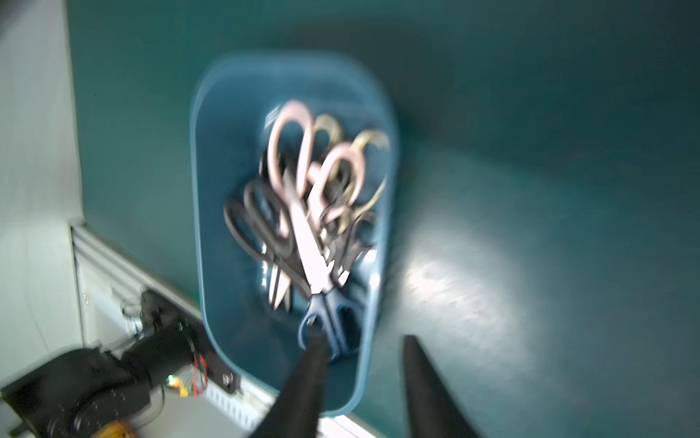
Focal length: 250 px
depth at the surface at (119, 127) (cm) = 33.0
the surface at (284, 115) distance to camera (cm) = 20.0
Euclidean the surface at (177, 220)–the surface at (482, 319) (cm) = 35.8
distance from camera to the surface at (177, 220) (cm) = 31.7
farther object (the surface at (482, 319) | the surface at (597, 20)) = surface at (482, 319)
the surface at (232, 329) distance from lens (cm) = 24.1
